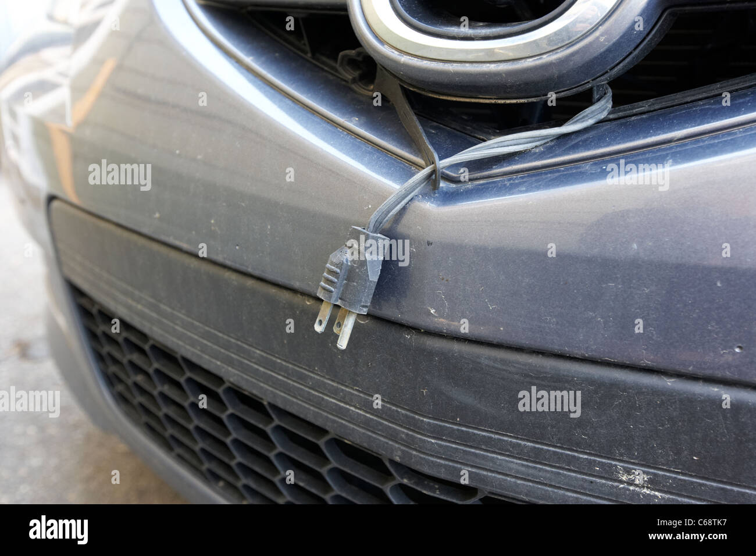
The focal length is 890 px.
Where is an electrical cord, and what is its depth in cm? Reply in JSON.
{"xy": [367, 262], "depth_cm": 38.8}
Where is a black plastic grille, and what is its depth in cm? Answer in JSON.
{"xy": [247, 432], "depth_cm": 53.5}
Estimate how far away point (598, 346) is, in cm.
36.4
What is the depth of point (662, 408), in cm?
36.2
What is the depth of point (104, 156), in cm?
50.4
